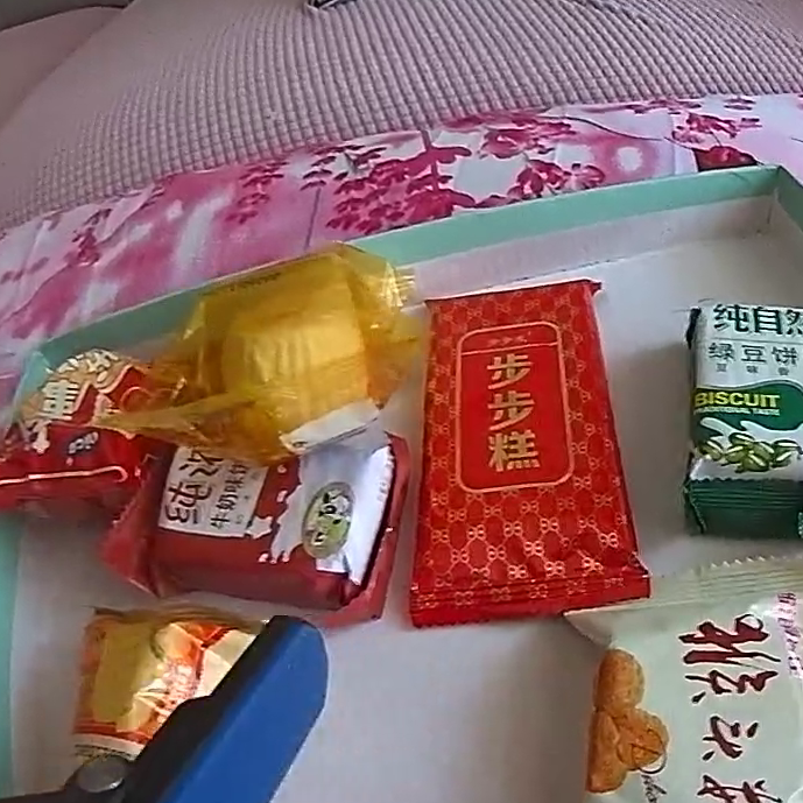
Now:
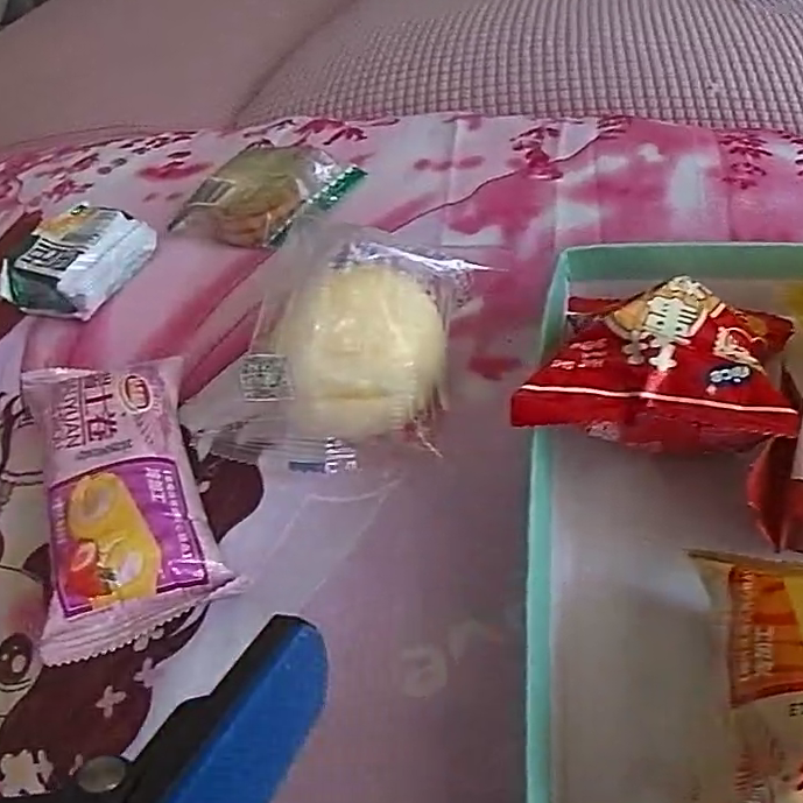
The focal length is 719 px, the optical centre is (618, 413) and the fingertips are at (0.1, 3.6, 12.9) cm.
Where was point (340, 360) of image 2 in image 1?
out of view
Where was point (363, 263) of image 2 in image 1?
out of view
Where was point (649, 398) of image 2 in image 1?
[34, 479]
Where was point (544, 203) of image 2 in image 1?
[81, 290]
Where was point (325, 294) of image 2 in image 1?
out of view
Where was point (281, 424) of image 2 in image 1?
out of view
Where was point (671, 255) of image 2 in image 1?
[117, 325]
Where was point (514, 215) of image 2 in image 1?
[57, 309]
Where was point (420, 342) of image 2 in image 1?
out of view
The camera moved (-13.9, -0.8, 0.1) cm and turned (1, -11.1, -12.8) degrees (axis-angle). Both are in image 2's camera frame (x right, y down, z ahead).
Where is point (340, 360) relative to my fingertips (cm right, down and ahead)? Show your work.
In image 1: out of view, so can't triangulate
Estimated depth ≈ 19.3 cm
Right of the camera ≈ -7.9 cm
Down from the camera ≈ -1.5 cm
From the fingertips = (right, down, depth) − fingertips = (-7.9, -1.5, 19.3) − (0.1, 3.6, 12.9) = (-8.0, -5.1, 6.4) cm
Would the fingertips close on that exact spot? no
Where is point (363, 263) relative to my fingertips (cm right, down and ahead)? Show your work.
In image 1: out of view, so can't triangulate
Estimated depth ≈ 20.3 cm
Right of the camera ≈ -7.7 cm
Down from the camera ≈ -4.5 cm
From the fingertips = (right, down, depth) − fingertips = (-7.7, -4.5, 20.3) − (0.1, 3.6, 12.9) = (-7.8, -8.1, 7.4) cm
Would the fingertips close on that exact spot? no
